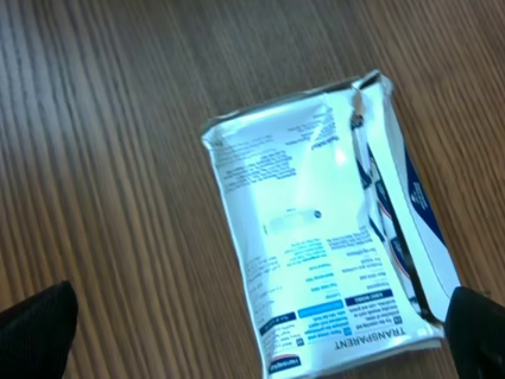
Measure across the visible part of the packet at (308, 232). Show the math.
Physical span ≈ 8.5 cm
Endpoints: (235, 252), (428, 202)
Span in the image = sqrt((428 - 235)^2 + (252 - 202)^2) = 199 px
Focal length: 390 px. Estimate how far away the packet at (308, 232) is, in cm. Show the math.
Distance = focal length * physical span / span in the image = 390 * 8.5 / 199 = 16.7 cm
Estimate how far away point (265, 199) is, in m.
0.164
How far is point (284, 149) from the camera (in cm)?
16.4
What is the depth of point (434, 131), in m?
0.184
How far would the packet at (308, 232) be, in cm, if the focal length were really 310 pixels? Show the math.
Distance = focal length * physical span / span in the image = 310 * 8.5 / 199 = 13.2 cm
